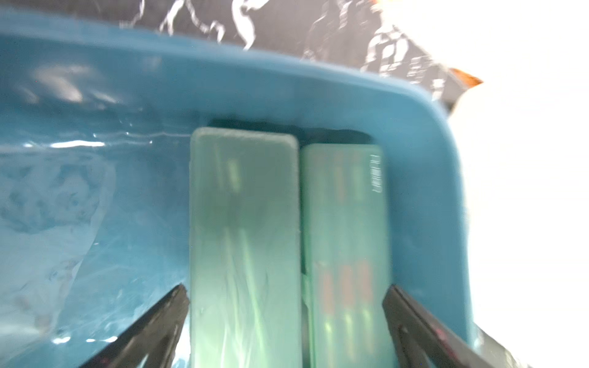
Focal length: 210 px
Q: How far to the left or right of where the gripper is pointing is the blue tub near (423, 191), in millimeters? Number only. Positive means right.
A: 90
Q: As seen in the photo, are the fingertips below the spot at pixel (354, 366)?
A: no
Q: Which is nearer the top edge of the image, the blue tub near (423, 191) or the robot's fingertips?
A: the blue tub near (423, 191)
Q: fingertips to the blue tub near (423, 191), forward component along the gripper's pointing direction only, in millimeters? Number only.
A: 56
